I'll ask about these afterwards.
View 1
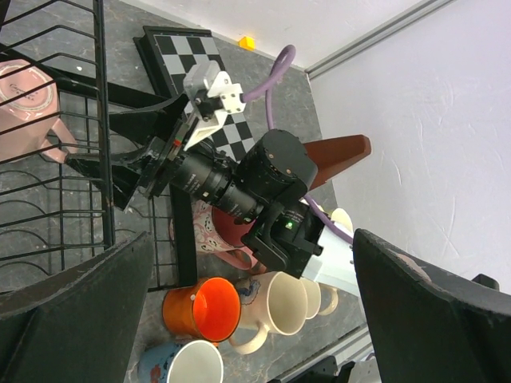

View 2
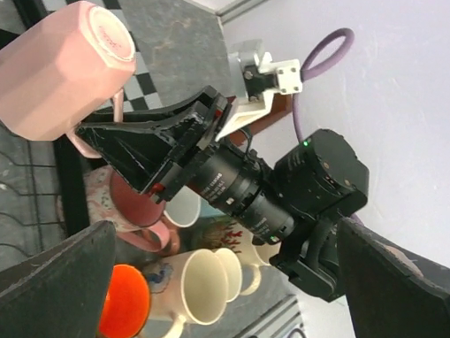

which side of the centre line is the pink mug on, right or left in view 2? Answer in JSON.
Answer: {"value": "left"}
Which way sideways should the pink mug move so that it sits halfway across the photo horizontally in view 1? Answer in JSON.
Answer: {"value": "right"}
